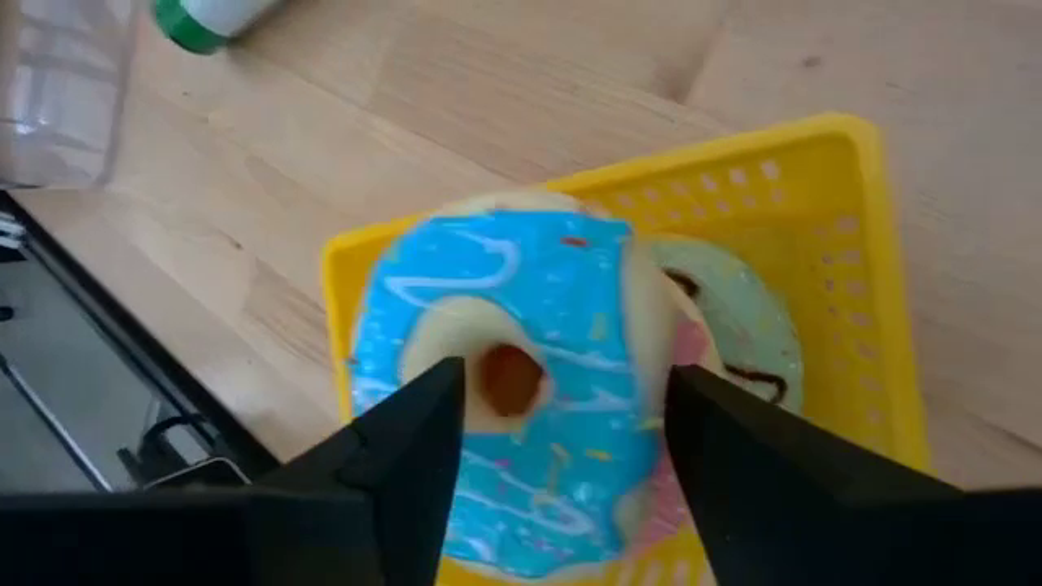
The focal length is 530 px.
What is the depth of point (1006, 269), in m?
0.134
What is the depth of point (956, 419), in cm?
14.1
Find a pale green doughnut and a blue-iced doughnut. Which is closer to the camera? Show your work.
Pale green doughnut: at (728, 332), depth ≈ 13.5 cm
Blue-iced doughnut: at (495, 399), depth ≈ 10.5 cm
Compare the depths: 10.5 < 13.5
Answer: blue-iced doughnut
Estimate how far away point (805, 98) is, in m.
0.153
